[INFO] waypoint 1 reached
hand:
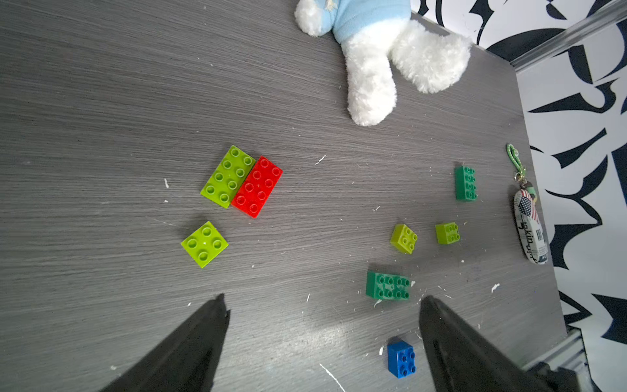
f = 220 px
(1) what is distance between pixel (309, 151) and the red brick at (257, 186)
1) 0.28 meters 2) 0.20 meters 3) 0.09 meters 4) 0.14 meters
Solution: 3
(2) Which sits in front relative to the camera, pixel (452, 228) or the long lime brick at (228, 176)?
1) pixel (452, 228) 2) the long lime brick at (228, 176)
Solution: 2
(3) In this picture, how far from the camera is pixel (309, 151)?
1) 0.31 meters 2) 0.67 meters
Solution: 1
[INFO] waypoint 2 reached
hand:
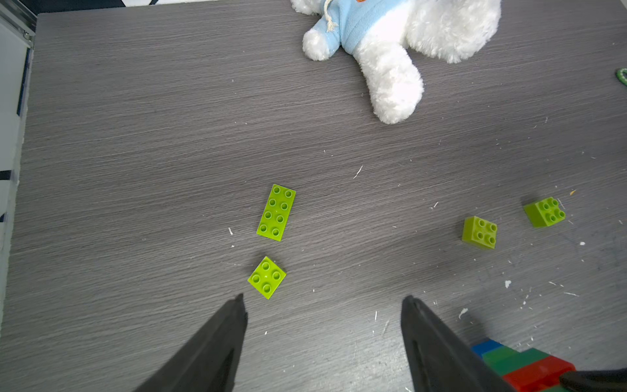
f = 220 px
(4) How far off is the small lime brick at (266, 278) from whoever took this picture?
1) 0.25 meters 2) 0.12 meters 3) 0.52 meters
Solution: 1
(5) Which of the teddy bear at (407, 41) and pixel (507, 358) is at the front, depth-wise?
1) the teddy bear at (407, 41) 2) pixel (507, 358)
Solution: 2
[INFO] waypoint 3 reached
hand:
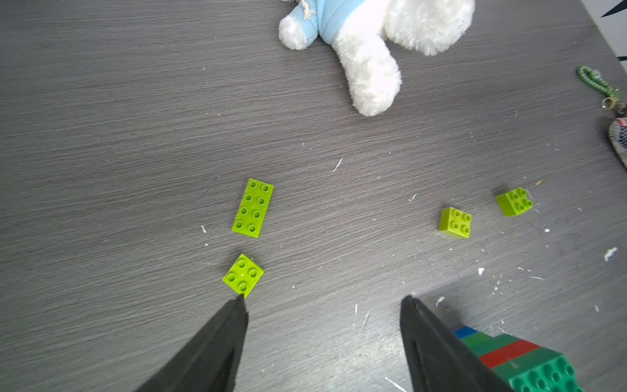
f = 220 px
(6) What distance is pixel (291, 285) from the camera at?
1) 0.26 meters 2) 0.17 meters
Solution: 1
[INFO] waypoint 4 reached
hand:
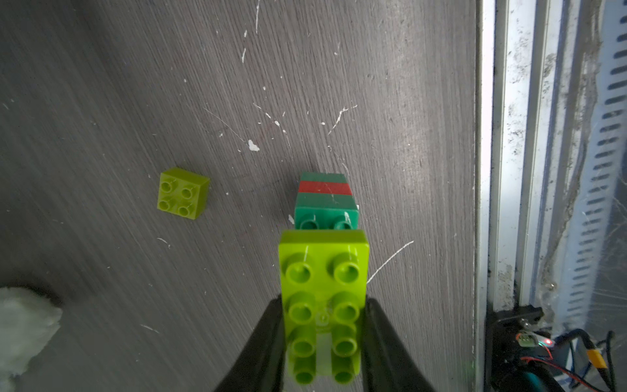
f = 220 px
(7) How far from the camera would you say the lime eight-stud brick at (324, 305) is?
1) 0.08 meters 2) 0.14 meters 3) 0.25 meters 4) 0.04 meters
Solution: 1
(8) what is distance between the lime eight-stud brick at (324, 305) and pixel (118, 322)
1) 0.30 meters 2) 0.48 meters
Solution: 1
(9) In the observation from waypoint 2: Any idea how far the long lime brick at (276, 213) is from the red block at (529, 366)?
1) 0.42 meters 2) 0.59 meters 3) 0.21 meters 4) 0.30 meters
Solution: 4
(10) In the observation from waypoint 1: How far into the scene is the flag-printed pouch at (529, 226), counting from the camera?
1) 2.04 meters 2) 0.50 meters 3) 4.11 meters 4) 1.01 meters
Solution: 2
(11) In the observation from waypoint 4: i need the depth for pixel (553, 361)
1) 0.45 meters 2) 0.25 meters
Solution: 2
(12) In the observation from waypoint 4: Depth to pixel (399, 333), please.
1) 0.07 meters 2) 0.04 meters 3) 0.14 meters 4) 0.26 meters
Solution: 4
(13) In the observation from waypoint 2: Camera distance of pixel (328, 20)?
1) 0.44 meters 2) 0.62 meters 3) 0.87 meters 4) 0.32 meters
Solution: 4
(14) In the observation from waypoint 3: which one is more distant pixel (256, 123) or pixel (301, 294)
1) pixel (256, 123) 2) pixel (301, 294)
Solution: 1
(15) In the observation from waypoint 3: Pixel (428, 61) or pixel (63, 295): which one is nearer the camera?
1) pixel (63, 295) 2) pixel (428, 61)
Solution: 1
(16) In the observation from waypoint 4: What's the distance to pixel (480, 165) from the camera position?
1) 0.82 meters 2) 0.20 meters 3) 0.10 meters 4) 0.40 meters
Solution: 2
